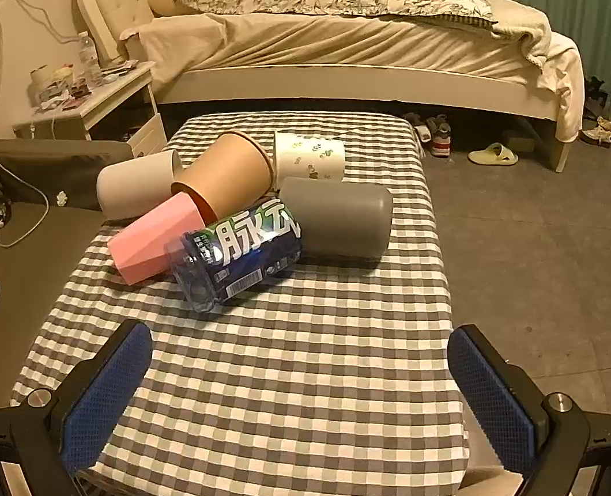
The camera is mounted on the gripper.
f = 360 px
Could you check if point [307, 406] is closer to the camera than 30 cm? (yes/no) Yes
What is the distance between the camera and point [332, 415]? ~24.1 cm
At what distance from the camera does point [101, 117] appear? ~96.9 cm
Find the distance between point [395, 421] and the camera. ~23.3 cm
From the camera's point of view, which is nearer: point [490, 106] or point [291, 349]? Point [291, 349]
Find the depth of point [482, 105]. ~118.9 cm
